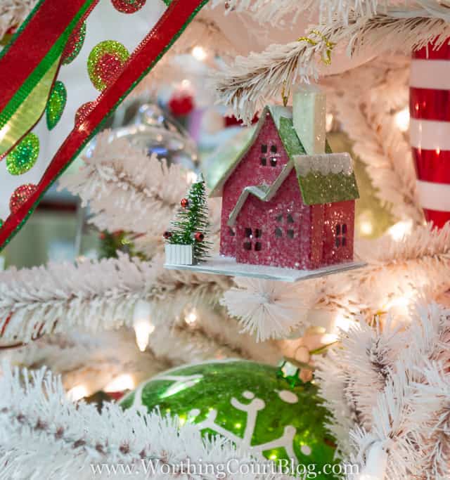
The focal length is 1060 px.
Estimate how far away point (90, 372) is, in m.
0.701
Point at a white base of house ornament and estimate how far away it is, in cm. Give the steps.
Location: (259, 269)
Edges: (165, 266), (363, 265)
Size in pixels = √((363 − 165)² + (266 − 265)²) = 198 px
Real size ≈ 8.9 cm
Distance from the camera = focal length × real size ÷ size in pixels = 1060 × 8.9 ÷ 198 = 47.6 cm
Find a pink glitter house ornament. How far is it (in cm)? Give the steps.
Location: (290, 192)
Edges: (280, 266), (304, 87)
Size in pixels = √((304 − 280)² + (266 − 87)²) = 181 px
Real size ≈ 8.3 cm
Distance from the camera = focal length × real size ÷ size in pixels = 1060 × 8.3 ÷ 181 = 48.6 cm
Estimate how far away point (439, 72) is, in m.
0.565
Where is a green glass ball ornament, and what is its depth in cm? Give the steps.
Location: (244, 408)
Edges: (140, 385), (332, 440)
Size in pixels = √((332 − 140)² + (440 − 385)²) = 200 px
Real size ≈ 10.1 cm
Distance from the camera = focal length × real size ÷ size in pixels = 1060 × 10.1 ÷ 200 = 53.5 cm
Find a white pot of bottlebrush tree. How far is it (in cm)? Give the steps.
Location: (179, 254)
Edges: (166, 252), (193, 256)
Size in pixels = √((193 − 166)² + (256 − 252)²) = 27 px
Real size ≈ 1.3 cm
Distance from the camera = focal length × real size ÷ size in pixels = 1060 × 1.3 ÷ 27 = 51.0 cm
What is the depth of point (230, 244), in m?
0.507
